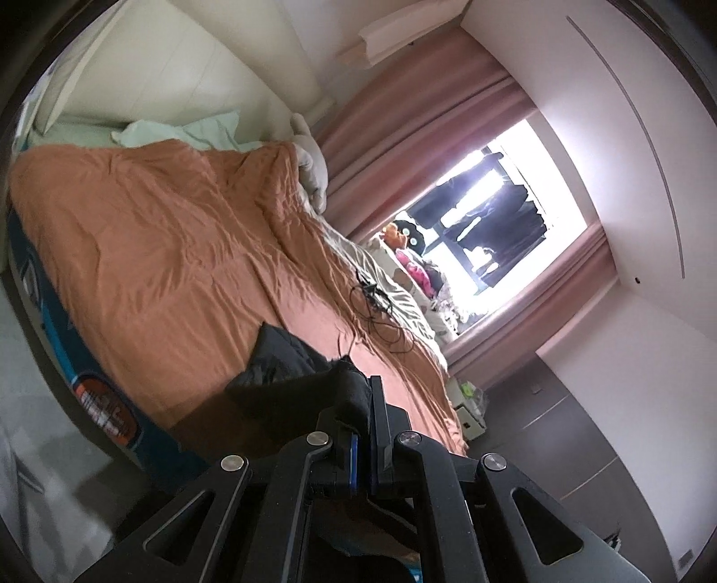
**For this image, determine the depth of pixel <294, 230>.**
Approximately 102.4 centimeters

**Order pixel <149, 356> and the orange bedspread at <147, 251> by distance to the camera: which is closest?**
Pixel <149, 356>

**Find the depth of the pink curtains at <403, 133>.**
Approximately 156.0 centimeters

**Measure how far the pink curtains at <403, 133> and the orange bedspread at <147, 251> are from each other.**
Approximately 172.4 centimeters

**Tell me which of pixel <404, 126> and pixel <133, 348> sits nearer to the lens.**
Pixel <133, 348>

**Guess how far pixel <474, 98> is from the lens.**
Approximately 139.3 centimeters

